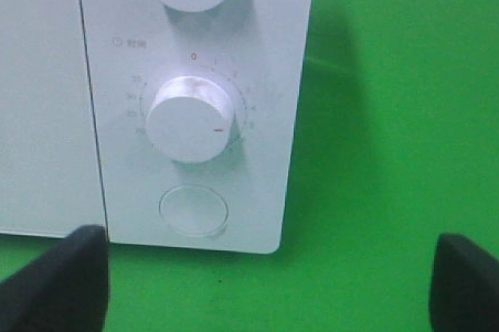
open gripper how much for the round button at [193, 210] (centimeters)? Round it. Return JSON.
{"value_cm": 3}
